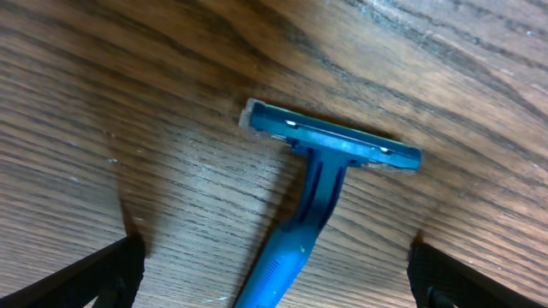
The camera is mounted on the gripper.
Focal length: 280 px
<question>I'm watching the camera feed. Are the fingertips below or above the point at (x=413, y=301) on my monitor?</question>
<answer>above</answer>
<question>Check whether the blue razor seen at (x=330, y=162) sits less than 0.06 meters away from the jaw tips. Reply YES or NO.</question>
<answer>YES</answer>
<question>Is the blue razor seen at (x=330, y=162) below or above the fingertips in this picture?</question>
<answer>above</answer>
